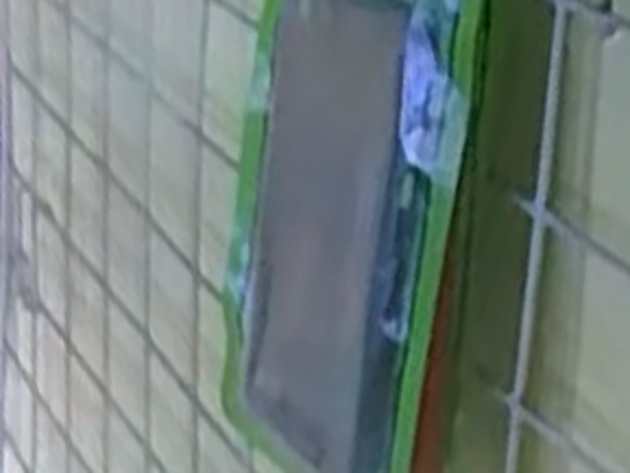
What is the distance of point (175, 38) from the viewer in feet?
2.259

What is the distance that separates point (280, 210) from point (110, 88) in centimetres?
27.3

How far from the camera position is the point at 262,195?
53.9 centimetres

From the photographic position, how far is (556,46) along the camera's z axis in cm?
44.0

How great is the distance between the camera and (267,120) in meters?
0.536

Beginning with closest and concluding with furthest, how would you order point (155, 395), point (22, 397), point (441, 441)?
point (441, 441), point (155, 395), point (22, 397)

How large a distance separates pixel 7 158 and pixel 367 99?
560mm

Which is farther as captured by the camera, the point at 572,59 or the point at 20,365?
the point at 20,365

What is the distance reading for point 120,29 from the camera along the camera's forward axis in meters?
0.765

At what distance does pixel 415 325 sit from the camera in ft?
1.534

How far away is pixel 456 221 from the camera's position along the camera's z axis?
1.518ft

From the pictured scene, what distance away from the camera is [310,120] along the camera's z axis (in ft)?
1.682

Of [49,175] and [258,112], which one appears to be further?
[49,175]

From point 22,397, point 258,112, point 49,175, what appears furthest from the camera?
point 22,397

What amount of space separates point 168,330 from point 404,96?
30.9cm

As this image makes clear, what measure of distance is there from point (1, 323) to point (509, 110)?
0.636 m

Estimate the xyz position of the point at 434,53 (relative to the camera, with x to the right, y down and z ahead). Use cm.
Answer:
(3.2, -4.9, 45.4)

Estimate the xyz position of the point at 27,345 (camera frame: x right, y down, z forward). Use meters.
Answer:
(-0.164, 0.062, 0.965)

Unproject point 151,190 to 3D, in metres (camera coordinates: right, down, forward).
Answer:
(-0.071, -0.020, 0.740)

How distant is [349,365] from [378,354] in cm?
1.1

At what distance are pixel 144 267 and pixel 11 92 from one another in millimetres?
247

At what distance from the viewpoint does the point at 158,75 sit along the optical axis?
0.694m

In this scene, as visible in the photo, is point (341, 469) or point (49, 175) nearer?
point (341, 469)
